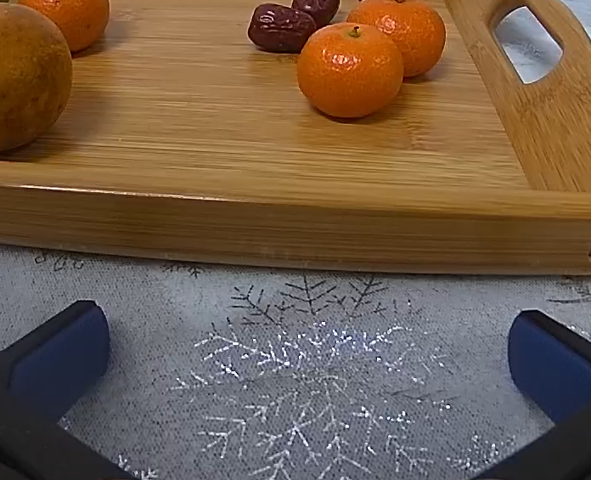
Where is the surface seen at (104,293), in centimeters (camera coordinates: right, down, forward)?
(-5.2, 1.5, 16.8)

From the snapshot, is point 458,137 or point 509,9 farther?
point 509,9

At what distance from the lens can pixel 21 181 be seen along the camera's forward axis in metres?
0.158

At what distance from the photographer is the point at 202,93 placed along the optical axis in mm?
234

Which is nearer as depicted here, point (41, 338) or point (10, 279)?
point (41, 338)

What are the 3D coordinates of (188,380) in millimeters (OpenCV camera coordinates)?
(-26, 34, 150)

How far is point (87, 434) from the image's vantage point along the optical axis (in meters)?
0.137

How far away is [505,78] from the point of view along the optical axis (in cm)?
24.1

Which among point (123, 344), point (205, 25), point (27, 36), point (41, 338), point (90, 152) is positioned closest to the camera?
point (41, 338)

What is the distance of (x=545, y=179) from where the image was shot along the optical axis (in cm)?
19.0

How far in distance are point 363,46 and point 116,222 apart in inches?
4.08

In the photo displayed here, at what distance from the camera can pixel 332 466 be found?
0.134 meters

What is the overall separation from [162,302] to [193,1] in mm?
204

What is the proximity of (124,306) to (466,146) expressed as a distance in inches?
4.95

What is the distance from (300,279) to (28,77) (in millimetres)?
102

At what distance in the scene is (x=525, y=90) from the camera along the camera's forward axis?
0.226 m

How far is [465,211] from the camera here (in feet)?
0.512

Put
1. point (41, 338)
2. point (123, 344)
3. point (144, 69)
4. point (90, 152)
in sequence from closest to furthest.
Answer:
1. point (41, 338)
2. point (123, 344)
3. point (90, 152)
4. point (144, 69)

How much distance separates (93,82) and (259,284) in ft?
0.399

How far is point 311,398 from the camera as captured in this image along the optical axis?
147 millimetres

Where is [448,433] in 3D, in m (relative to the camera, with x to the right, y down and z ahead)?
(0.035, 0.046, 0.140)

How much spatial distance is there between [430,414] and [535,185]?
0.290ft

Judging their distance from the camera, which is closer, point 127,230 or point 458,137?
point 127,230
